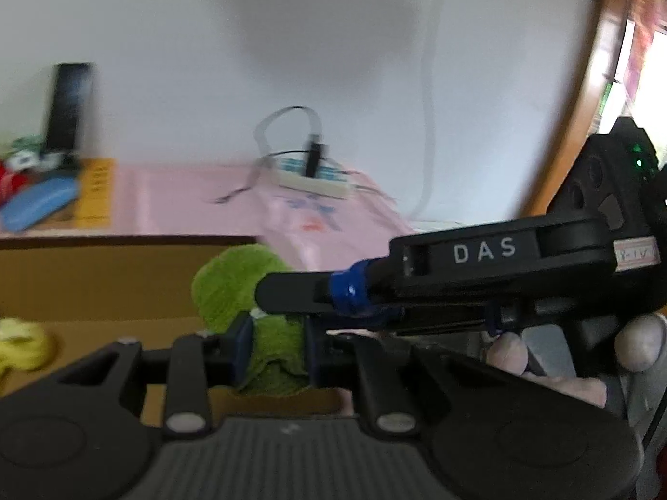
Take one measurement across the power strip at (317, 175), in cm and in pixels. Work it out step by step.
Physical size ≈ 16.7 cm
Opposite edges: (273, 166), (351, 183)
Apparent size = √((351 − 273)² + (183 − 166)²) = 80 px
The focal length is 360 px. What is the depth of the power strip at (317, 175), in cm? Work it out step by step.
Depth = focal length × physical size ÷ apparent size = 360 × 16.7 ÷ 80 = 75.2 cm
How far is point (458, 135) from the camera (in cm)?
97.2
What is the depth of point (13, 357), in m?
0.24
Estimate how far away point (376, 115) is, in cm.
82.6
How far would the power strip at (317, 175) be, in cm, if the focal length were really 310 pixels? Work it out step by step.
Depth = focal length × physical size ÷ apparent size = 310 × 16.7 ÷ 80 = 64.7 cm
